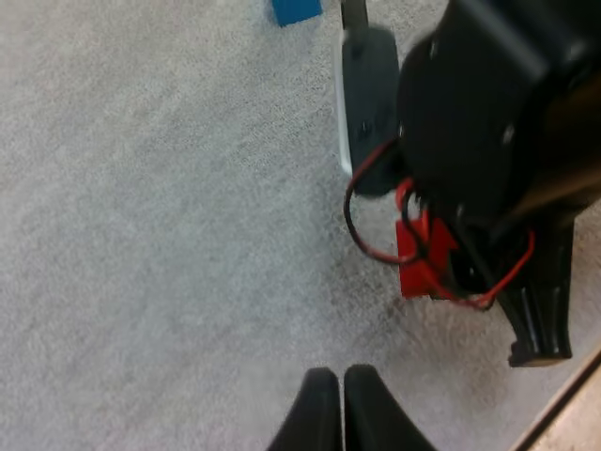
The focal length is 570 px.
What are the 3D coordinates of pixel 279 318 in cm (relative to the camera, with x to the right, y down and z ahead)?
(-2.3, 5.9, 40.8)

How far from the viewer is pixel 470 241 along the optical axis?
26.6 cm

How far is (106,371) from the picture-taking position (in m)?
0.423

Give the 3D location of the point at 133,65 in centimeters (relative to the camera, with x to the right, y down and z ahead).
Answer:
(-16.2, -15.5, 52.5)

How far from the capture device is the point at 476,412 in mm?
359

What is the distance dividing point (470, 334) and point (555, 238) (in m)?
0.132

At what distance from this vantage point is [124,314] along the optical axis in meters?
0.437

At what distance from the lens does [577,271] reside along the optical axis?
0.376 metres

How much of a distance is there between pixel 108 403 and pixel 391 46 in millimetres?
314

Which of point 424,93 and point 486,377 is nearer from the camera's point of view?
point 424,93

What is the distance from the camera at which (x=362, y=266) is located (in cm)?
40.9

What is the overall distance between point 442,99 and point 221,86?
343 mm

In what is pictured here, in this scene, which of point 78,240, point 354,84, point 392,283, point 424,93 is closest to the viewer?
point 424,93

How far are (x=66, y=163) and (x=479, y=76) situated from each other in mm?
426

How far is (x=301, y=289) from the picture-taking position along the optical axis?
413mm

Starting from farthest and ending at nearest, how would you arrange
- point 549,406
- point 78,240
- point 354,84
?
point 78,240 > point 549,406 > point 354,84

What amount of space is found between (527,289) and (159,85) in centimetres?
37.6

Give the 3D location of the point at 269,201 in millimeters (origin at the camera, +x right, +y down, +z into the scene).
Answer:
(-33, -27, 444)

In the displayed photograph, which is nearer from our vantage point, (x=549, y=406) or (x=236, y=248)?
(x=549, y=406)

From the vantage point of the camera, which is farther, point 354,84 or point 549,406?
point 549,406

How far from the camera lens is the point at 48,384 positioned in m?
0.430

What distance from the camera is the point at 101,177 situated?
1.600ft

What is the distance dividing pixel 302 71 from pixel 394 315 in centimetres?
22.1
